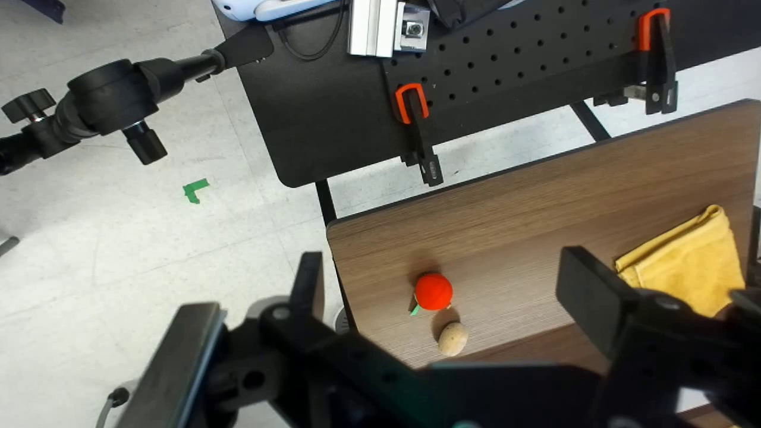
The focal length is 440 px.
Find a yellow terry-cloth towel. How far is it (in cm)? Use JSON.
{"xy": [682, 265], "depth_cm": 73.1}
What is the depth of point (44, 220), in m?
1.236
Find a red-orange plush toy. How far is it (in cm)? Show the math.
Pixel: (434, 287)
Opposite edges: (414, 295), (452, 288)
Apparent size = √((452 − 414)² + (295 − 288)²) = 39 px
Actual size ≈ 5.5 cm
Depth = focal length × actual size ÷ apparent size = 440 × 5.5 ÷ 39 = 62.1 cm
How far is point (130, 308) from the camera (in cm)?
139.1
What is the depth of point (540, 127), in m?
1.422
